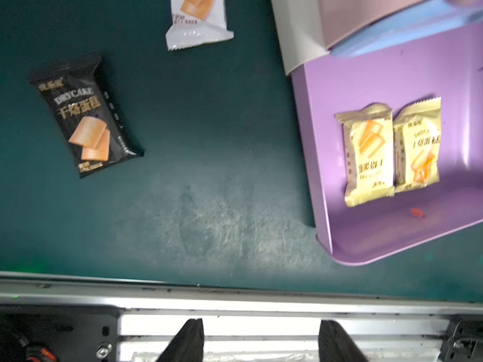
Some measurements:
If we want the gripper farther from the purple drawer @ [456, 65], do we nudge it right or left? left
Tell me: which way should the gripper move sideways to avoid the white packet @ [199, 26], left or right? right
